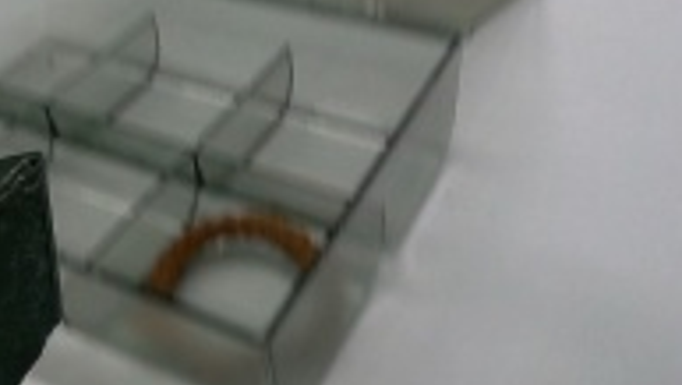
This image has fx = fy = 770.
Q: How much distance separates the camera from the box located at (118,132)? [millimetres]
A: 238 millimetres
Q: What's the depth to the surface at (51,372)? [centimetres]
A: 20.3 centimetres
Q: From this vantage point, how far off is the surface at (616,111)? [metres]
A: 0.273 metres
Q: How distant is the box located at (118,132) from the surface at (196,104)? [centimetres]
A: 4.9 centimetres
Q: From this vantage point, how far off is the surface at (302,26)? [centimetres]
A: 25.7 centimetres
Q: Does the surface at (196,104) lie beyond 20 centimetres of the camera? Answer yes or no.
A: yes
